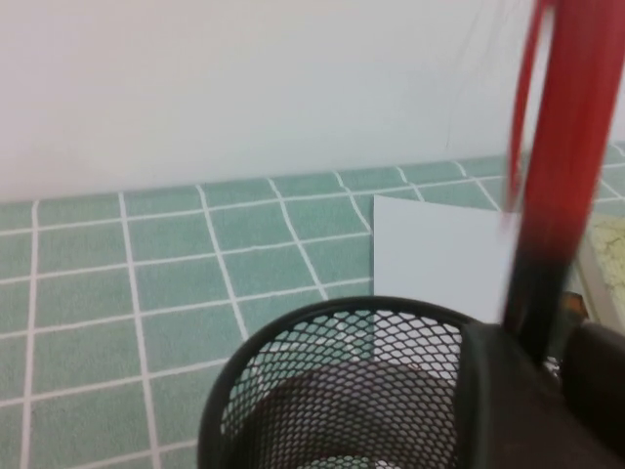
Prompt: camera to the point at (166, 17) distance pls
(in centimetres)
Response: 32.8 centimetres

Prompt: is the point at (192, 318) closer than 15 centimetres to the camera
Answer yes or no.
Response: no

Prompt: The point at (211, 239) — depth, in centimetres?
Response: 35.2 centimetres

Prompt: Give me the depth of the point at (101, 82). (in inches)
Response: 13.4 inches

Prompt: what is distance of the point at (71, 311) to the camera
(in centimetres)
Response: 29.2 centimetres

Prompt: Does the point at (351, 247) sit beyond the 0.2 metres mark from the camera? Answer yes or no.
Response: yes

